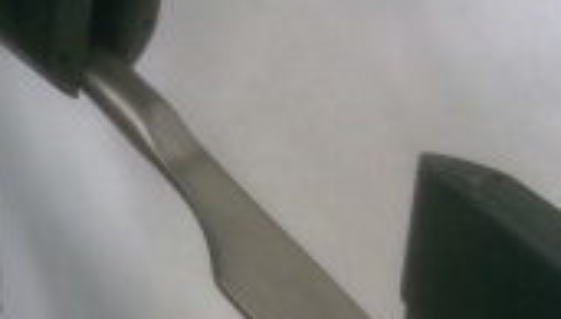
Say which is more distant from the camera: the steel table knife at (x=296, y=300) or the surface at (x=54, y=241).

surface at (x=54, y=241)

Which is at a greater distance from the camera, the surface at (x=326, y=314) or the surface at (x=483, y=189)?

surface at (x=326, y=314)

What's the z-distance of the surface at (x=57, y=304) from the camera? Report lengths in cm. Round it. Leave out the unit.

17

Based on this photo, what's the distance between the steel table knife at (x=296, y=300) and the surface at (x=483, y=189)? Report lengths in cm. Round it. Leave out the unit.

4

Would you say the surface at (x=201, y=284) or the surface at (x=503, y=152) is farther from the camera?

surface at (x=503, y=152)

